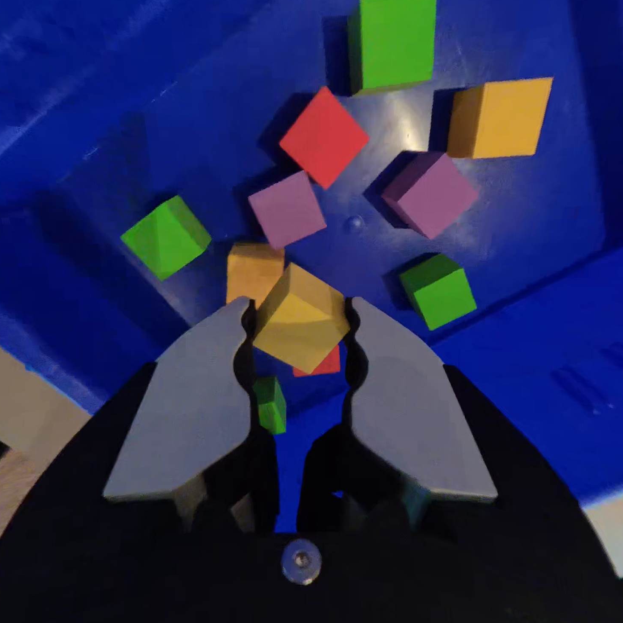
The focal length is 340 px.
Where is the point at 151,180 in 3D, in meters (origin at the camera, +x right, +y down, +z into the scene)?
(-0.074, -0.059, 0.158)

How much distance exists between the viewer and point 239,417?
0.08 metres

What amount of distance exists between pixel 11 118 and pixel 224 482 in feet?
0.39

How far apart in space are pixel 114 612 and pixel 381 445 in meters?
0.05

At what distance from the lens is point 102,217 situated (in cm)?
16.4

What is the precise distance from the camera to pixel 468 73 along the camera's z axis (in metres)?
0.15

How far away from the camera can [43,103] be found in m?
0.10

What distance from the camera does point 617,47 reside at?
152 mm

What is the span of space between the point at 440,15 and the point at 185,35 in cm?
9.9

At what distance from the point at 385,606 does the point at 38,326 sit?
16.2 cm

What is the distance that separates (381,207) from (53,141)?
137 millimetres

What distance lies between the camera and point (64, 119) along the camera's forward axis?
0.12m

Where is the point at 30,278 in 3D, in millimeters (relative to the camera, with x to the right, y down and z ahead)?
(-125, -14, 149)

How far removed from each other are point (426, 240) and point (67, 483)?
174 millimetres

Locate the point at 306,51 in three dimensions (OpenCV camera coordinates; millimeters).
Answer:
(-2, -104, 143)

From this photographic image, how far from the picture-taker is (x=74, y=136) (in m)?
0.13

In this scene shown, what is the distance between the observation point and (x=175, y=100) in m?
0.15

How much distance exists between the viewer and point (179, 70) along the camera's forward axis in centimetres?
13.8
